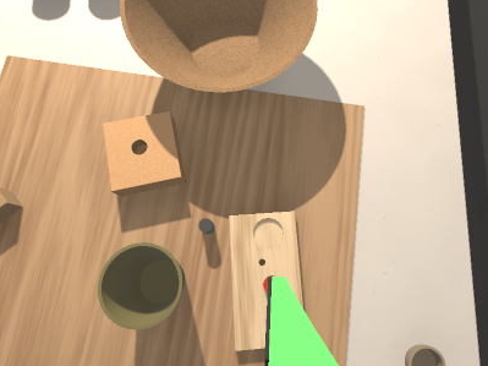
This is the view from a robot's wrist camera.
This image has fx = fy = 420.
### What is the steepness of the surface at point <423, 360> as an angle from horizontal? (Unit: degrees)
0

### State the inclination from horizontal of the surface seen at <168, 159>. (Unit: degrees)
0

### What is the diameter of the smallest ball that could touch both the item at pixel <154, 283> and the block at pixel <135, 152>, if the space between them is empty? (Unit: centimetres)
7

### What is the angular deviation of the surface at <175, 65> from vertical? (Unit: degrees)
31

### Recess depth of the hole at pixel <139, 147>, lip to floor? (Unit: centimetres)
2

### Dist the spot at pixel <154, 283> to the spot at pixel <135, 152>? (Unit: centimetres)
14

